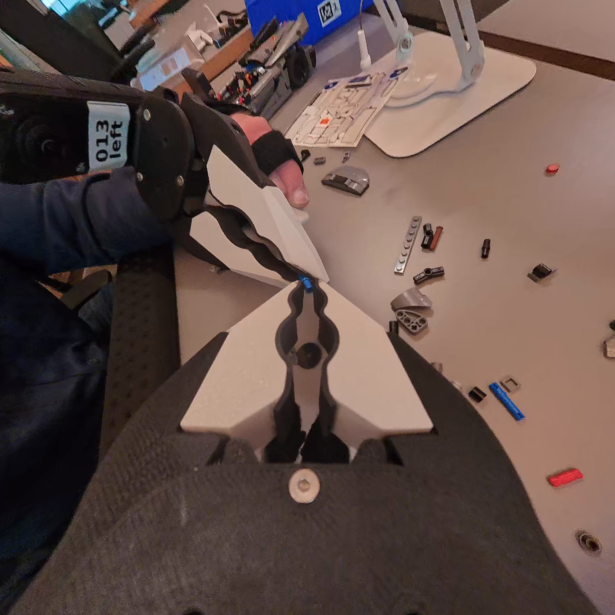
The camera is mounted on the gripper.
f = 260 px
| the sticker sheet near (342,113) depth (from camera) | 37.5 cm |
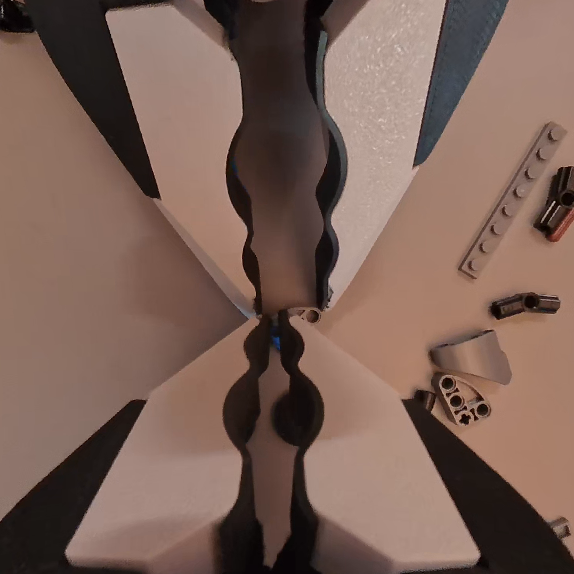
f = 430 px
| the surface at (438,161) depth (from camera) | 18.1 cm |
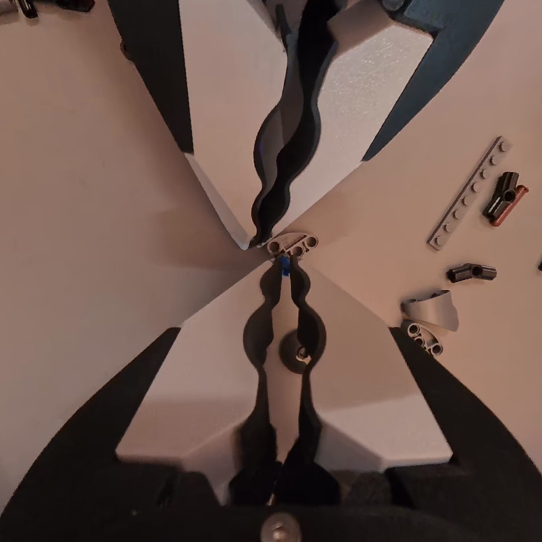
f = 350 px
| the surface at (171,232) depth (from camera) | 16.8 cm |
